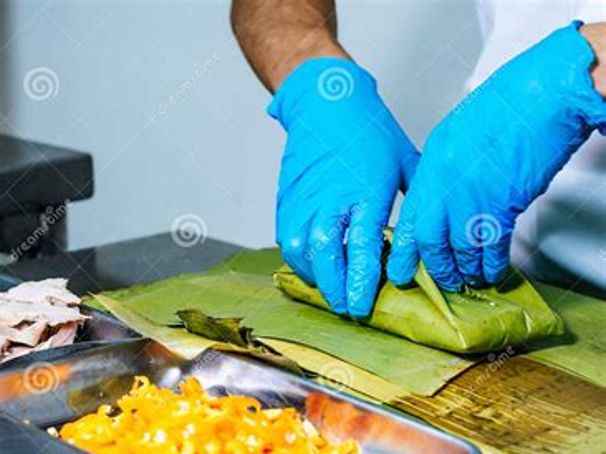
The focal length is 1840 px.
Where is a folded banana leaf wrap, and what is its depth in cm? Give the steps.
Location: (452, 312)
Edge pixels: (277, 285), (562, 325)
Apparent span = √((562 − 277)² + (325 − 285)²) = 288 px
True span ≈ 19.2 cm
Depth = focal length × true span ÷ apparent span = 1840 × 19.2 ÷ 288 = 122.7 cm
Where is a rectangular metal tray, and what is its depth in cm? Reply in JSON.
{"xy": [254, 380], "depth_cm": 117.2}
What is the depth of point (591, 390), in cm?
117.7
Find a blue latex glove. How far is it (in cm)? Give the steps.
Location: (338, 178)
Edge pixels: (335, 58), (341, 310)
Apparent span = √((341 − 335)² + (310 − 58)²) = 252 px
True span ≈ 18.0 cm
Depth = focal length × true span ÷ apparent span = 1840 × 18.0 ÷ 252 = 131.4 cm
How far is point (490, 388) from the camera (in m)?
1.173
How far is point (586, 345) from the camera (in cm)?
125.4
